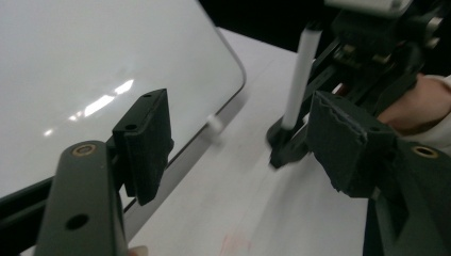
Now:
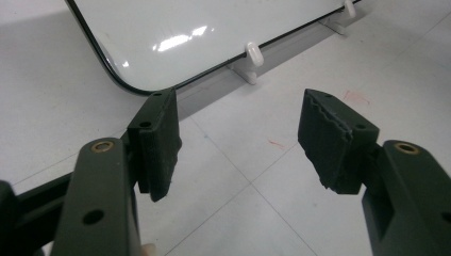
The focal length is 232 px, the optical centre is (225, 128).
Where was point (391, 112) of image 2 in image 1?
[276, 247]
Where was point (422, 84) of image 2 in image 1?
[304, 185]
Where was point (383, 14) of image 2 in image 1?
[259, 98]
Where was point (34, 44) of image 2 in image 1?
out of view
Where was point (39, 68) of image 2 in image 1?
out of view
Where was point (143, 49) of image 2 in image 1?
out of view
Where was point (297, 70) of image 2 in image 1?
[165, 226]
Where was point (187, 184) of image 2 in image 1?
out of view
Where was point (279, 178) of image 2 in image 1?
out of view
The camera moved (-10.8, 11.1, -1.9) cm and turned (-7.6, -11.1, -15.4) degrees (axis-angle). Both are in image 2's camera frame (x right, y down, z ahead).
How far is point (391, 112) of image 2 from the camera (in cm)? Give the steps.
Match in image 1: (276, 247)
Lens distortion: small
Corrected for the turn = (276, 247) rotated by (7.6, 11.1, 15.4) degrees = (291, 230)
Disparity in y = 230 - 112 = 118 px
Pixels from centre = 230 - 128 = 102 px
Depth = (focal length * move down - pixels from centre * move ahead) / disparity = (232 * 11.1 - 102 * (-1.9)) / 118 = (2575.2 - (-193.8)) / 118 = 2769 / 118 = 23.5 cm
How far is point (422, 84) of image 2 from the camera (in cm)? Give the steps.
Match in image 1: (304, 185)
Lens distortion: small
Corrected for the turn = (304, 185) rotated by (7.6, 11.1, 15.4) degrees = (339, 183)
Disparity in y = 183 - 84 = 99 px
Pixels from centre = 183 - 128 = 55 px
Depth = (focal length * move down - pixels from centre * move ahead) / disparity = (232 * 11.1 - 55 * (-1.9)) / 99 = (2575.2 - (-104.5)) / 99 = 2679.7 / 99 = 27.1 cm
